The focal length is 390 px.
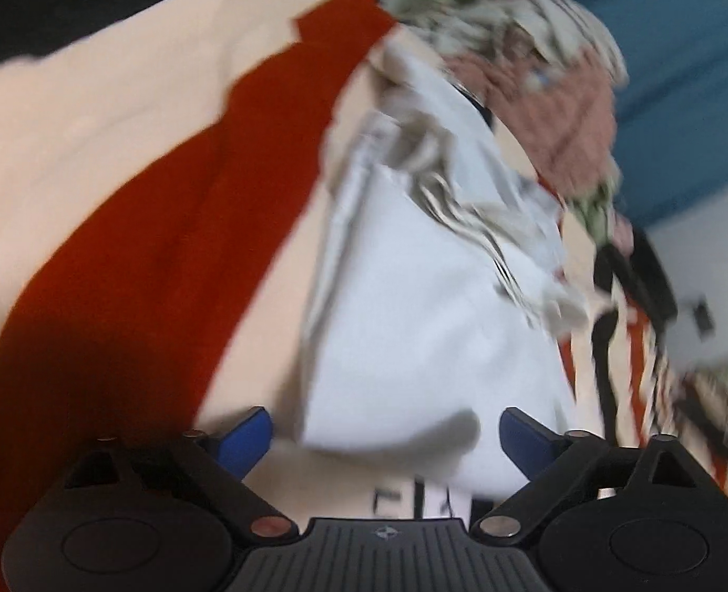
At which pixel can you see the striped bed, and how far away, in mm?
[121, 136], 141 mm

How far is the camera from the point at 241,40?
0.713ft

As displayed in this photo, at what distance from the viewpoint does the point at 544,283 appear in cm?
30.1

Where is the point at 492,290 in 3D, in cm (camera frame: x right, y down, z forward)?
(8.4, -0.4, 25.0)

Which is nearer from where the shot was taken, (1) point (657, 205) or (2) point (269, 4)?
(2) point (269, 4)

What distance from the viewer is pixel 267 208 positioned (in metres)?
0.182

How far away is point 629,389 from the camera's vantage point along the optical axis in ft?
1.940

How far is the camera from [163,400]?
4.77 inches

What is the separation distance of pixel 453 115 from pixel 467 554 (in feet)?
1.202

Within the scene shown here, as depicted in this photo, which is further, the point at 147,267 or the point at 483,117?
the point at 483,117

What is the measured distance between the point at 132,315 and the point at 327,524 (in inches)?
4.13

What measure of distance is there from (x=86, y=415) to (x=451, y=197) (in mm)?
229

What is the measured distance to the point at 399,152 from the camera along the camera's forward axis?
240 mm

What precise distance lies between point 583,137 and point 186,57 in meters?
1.161

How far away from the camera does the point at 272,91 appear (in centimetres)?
22.2

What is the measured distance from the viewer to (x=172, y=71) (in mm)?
172

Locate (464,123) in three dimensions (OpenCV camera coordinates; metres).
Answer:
(0.097, -0.172, 0.353)
